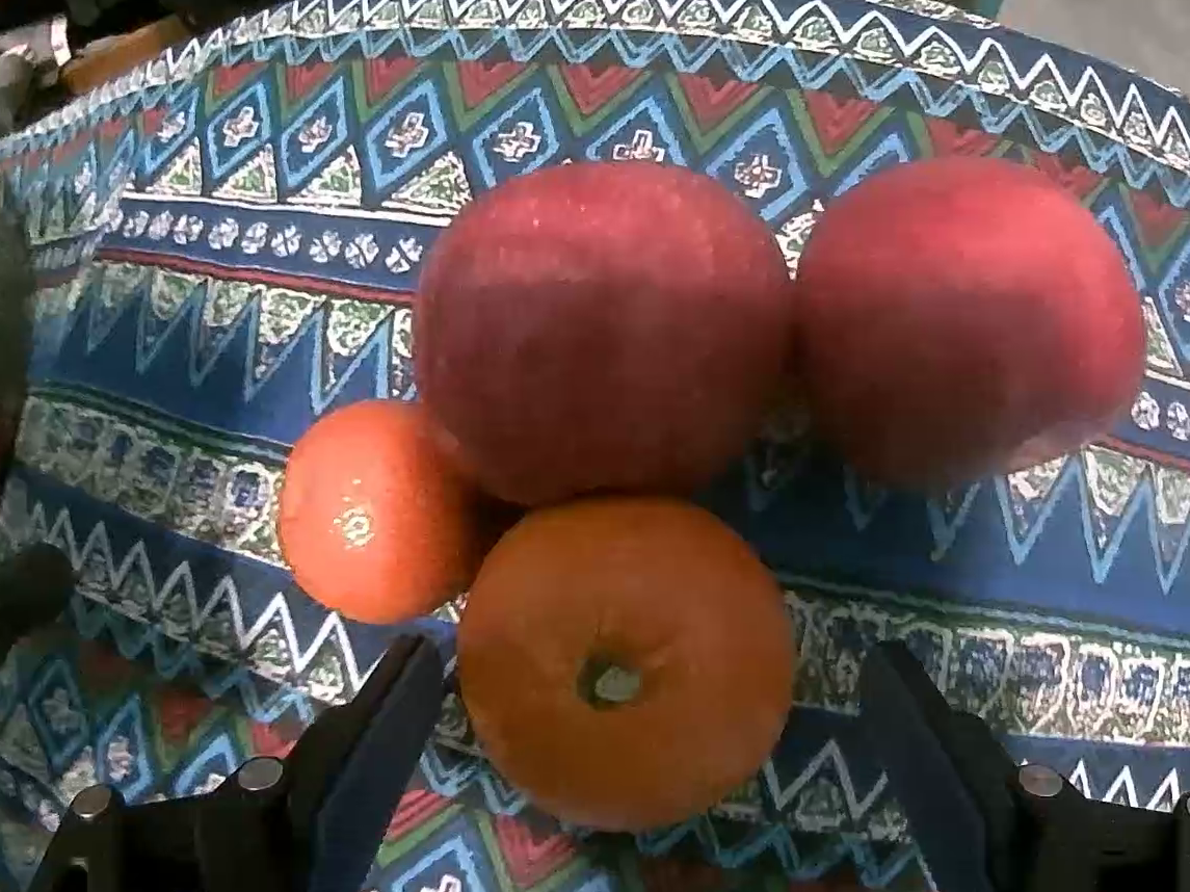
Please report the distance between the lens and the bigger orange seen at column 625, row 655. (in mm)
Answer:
It's 92 mm away.
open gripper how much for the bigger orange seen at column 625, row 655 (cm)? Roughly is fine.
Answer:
Something like 6 cm.
